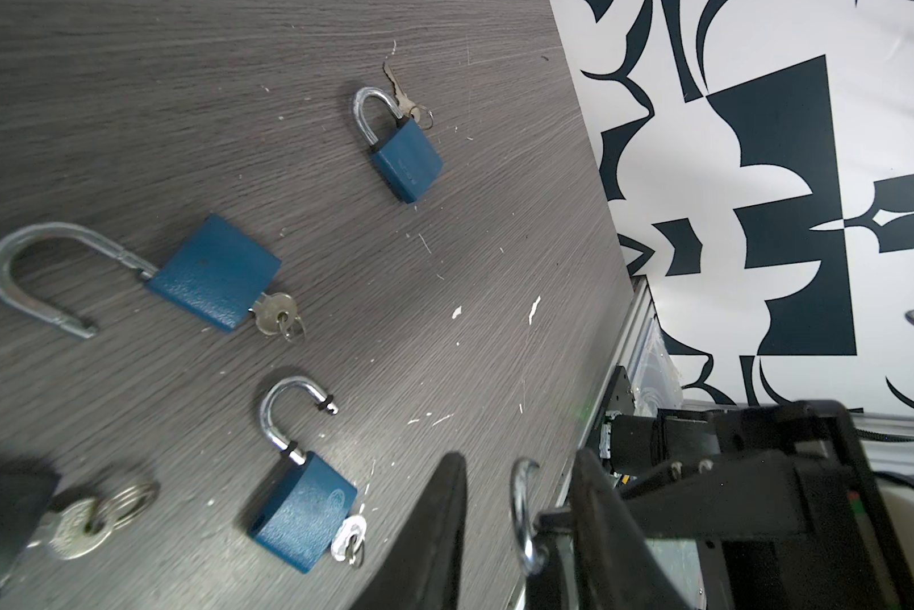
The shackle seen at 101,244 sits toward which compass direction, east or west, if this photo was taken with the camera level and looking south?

East.

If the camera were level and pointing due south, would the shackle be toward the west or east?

East.

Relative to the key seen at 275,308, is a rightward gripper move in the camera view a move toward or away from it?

Away from.

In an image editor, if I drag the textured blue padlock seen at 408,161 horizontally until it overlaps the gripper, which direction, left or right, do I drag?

Right.

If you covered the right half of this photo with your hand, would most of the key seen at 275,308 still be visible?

Yes.

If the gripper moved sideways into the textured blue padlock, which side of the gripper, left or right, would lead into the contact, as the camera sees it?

Left.

